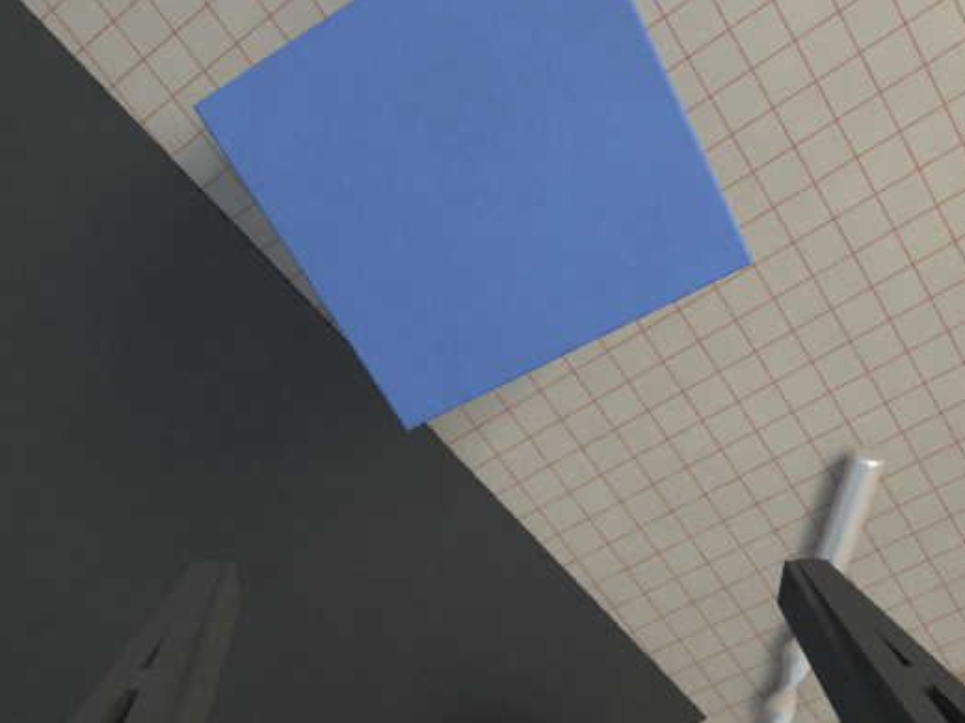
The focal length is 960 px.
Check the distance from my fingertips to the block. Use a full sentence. The block sits 2.2 inches from the gripper's fingertips.
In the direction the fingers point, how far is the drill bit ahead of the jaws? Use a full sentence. Along the gripper's pointing direction, the drill bit lies ahead of the fingertips by 2.7 inches.
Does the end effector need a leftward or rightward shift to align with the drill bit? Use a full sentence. In this image, the drill bit sits on the gripper's right.
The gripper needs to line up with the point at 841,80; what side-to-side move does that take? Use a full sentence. Measured sideways from the fingers, the position of the point at 841,80 is 2.5 inches right.
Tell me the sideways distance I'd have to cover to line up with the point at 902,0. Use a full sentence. The left-right offset of the point at 902,0 with respect to the end effector is 2.8 inches right.
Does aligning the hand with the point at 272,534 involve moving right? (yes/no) No
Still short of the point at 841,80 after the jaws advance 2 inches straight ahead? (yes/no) Yes
